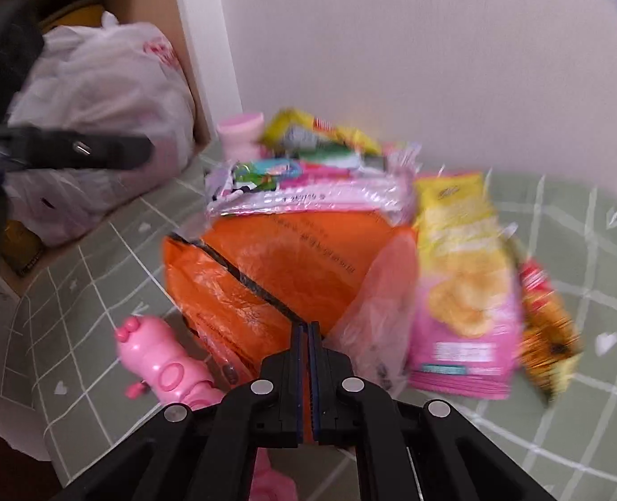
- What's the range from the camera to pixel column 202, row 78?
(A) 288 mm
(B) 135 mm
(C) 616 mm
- (A) 288 mm
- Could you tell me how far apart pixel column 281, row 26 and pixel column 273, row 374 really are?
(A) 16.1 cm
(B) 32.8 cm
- (B) 32.8 cm
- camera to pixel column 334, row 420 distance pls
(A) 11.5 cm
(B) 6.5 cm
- (B) 6.5 cm
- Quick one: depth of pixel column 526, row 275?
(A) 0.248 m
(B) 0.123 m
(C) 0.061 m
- (B) 0.123 m
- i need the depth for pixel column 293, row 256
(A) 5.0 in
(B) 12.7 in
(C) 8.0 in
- (A) 5.0 in
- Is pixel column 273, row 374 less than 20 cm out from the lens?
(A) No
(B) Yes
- (B) Yes
